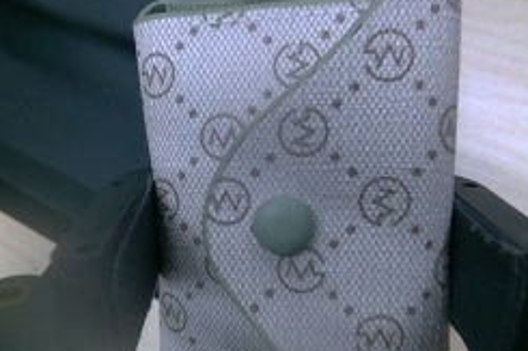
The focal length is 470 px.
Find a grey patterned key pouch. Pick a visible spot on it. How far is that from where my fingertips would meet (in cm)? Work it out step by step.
Where the fingertips would meet: pixel (284, 201), depth ≈ 11.2 cm
Grey patterned key pouch: pixel (302, 207), depth ≈ 7.7 cm
Forward = object depth - fingertip depth = 7.7 - 11.2 = -3.5 cm
Right of the fingertips ≈ 0.0 cm
Down from the fingertips ≈ -0.1 cm
Distance = √(forward² + right² + down²) = √((-3.5)² + 0.0² + (-0.1)²) = 3.5 cm
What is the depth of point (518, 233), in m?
0.071
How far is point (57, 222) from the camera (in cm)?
22.1
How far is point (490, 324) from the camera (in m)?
0.073
